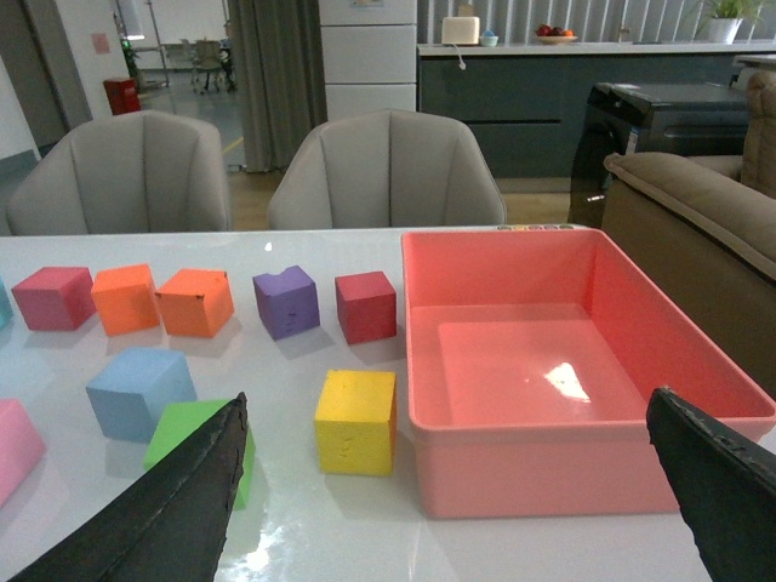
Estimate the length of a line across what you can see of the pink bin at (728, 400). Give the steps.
Physical span ≈ 28.9 cm
Edges: (408, 375), (736, 367)
Span in pixels = √((736 − 408)² + (375 − 367)²) = 328 px
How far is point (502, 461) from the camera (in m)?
0.327
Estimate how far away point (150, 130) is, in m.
1.034
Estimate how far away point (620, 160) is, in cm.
164.1
